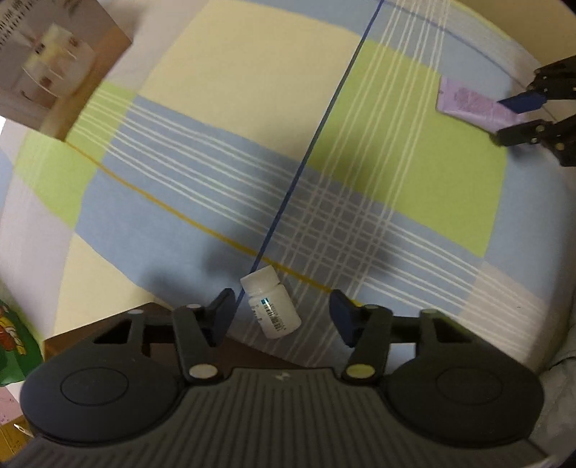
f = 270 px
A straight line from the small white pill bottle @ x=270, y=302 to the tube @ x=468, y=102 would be 9 inches long.
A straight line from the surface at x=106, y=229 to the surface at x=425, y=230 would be 10 inches long.
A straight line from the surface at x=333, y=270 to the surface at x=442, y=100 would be 7 inches long.
